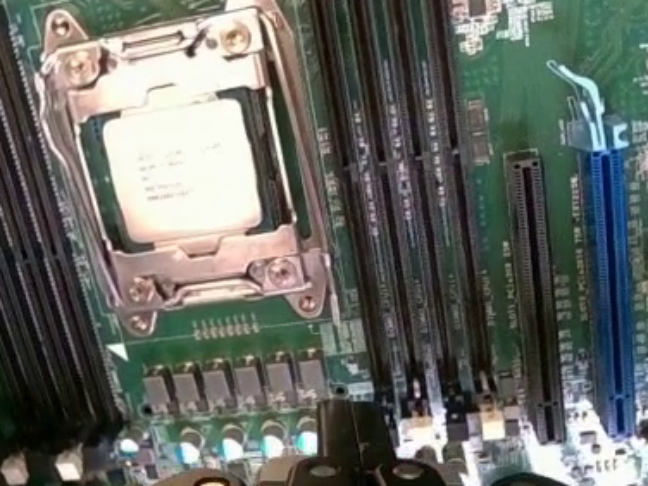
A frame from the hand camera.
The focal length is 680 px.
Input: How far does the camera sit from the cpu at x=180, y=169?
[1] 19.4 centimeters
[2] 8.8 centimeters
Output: 1
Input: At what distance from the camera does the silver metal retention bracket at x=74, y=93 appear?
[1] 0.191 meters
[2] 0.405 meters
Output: 1
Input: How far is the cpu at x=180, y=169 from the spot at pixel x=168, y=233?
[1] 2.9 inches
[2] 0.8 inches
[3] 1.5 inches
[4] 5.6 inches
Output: 2
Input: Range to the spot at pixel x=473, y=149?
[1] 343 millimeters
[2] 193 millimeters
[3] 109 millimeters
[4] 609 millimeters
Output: 2
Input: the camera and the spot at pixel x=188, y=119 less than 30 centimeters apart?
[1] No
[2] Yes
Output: 2
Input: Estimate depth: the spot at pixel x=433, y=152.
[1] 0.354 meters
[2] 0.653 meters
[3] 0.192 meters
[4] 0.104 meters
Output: 3
